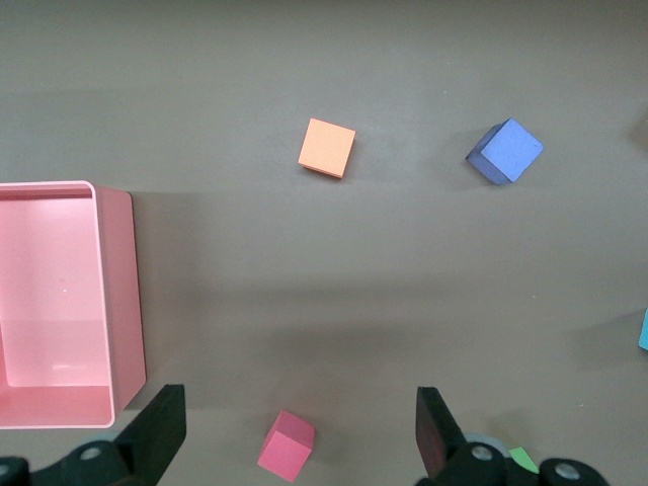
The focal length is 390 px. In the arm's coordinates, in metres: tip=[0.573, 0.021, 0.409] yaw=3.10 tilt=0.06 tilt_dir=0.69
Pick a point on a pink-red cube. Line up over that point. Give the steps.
Pink-red cube: at (287, 450)
Where the gripper would land: (334, 252)
Error right in the picture ~ -0.068 m
Error up in the picture ~ -0.271 m
Picture right, in the arm's axes = (cos(yaw), sin(yaw)) = (cos(3.10), sin(3.10)) = (-0.999, 0.042)
Picture up, in the arm's axes = (-sin(yaw), cos(yaw)) = (-0.042, -0.999)
Move = error right * picture right + error up * picture up = -0.068 * (-0.999, 0.042) + (-0.271) * (-0.042, -0.999) = (0.079, 0.268) m
New position = tip + move = (0.573, 0.021) + (0.079, 0.268) = (0.652, 0.289) m
Length of the move = sqrt(0.079**2 + 0.268**2) = 0.279 m
Already lined up (within 0.02 m)? 0.279 >= 0.02, so no
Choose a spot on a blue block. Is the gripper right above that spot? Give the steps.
Blue block: at (507, 149)
Where the gripper would land: (334, 252)
Error right in the picture ~ 0.224 m
Error up in the picture ~ 0.138 m
Picture right, in the arm's axes = (cos(yaw), sin(yaw)) = (cos(3.10), sin(3.10)) = (-0.999, 0.042)
Picture up, in the arm's axes = (-sin(yaw), cos(yaw)) = (-0.042, -0.999)
Move = error right * picture right + error up * picture up = 0.224 * (-0.999, 0.042) + 0.138 * (-0.042, -0.999) = (-0.230, -0.128) m
New position = tip + move = (0.573, 0.021) + (-0.230, -0.128) = (0.343, -0.107) m
Length of the move = sqrt((-0.230)**2 + (-0.128)**2) = 0.263 m
Lined up (within 0.02 m)? 0.263 >= 0.02, so no
